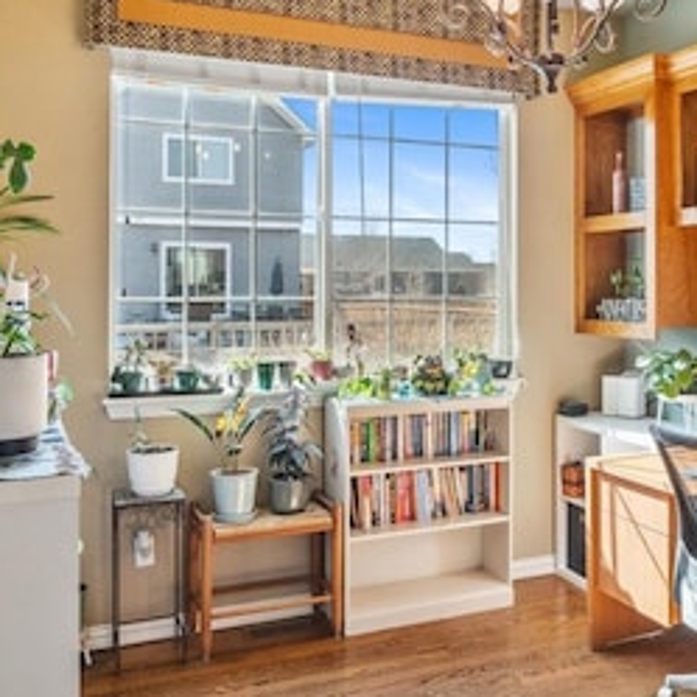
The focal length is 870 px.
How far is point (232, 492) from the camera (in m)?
3.406
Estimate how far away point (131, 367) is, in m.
3.520
